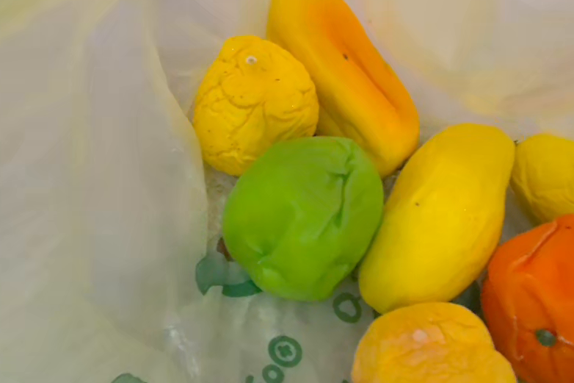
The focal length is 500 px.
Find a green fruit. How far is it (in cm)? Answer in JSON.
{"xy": [302, 217], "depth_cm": 21.0}
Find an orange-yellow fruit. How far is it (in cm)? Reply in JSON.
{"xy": [434, 380], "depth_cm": 17.7}
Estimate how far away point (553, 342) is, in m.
0.21
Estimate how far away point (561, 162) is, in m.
0.26
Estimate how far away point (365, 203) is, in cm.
22.5
